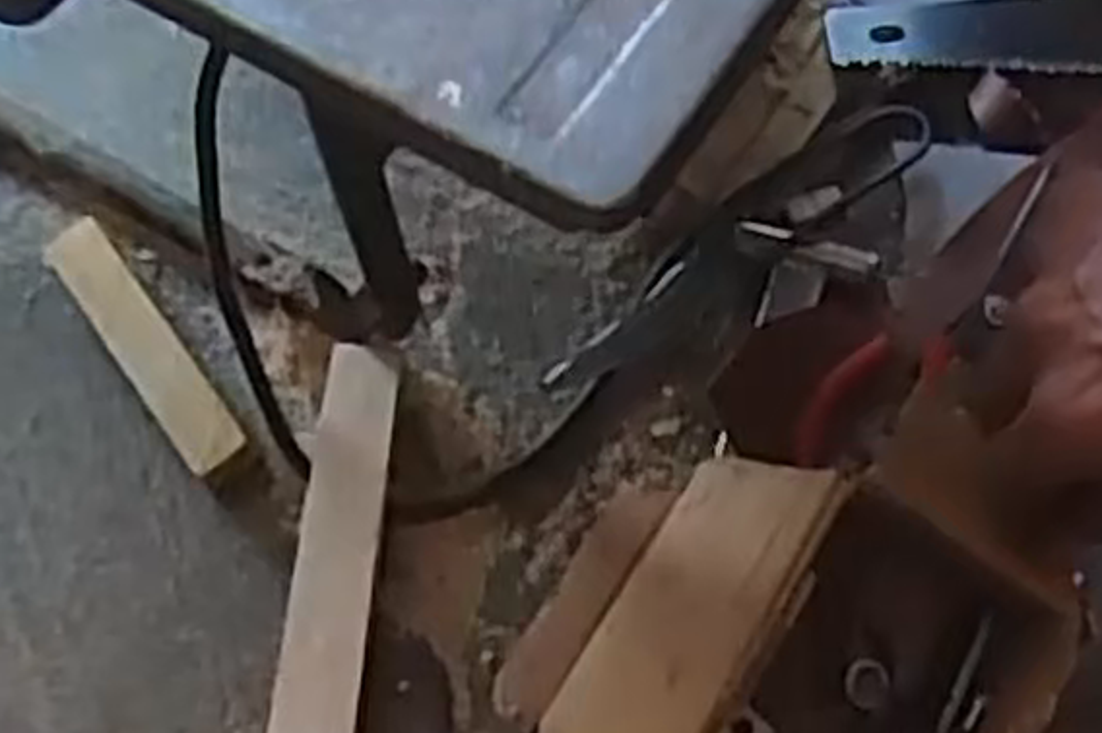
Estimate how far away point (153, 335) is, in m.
0.525
